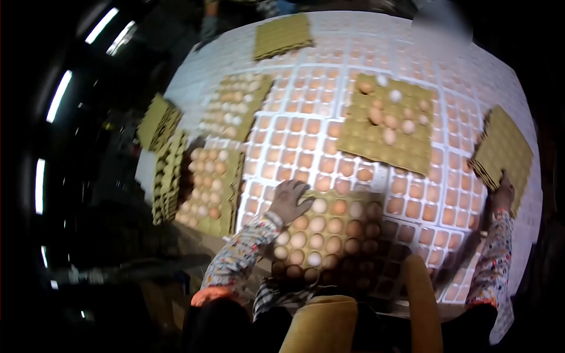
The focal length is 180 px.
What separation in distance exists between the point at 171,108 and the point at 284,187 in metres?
0.783

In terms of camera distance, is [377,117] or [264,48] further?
[264,48]

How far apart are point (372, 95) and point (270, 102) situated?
1.206 feet

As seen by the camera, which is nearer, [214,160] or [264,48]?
[214,160]

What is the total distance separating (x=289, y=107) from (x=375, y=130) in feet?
0.998

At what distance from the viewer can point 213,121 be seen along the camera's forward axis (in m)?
0.651

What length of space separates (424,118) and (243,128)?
1.972 ft

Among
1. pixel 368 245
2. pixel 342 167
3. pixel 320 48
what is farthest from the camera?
pixel 320 48

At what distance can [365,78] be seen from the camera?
48.6 centimetres

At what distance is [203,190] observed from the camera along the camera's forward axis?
0.544 meters

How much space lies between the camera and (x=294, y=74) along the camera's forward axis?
0.618 metres

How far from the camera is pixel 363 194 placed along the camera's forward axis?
0.453m

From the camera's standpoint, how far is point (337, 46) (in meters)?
0.589

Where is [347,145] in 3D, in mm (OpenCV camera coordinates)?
(146, -94, 487)

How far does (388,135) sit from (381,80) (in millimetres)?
198

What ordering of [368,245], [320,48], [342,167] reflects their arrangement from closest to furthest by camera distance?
1. [368,245]
2. [342,167]
3. [320,48]

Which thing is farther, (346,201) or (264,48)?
(264,48)

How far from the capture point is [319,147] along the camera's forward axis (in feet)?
1.774

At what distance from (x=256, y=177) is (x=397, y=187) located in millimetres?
456

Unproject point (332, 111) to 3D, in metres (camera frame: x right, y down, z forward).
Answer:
(0.119, -0.220, 0.547)

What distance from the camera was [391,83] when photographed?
45.4 cm

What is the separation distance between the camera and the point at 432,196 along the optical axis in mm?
431

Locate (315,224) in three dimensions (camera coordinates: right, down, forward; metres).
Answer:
(0.052, 0.117, 0.462)
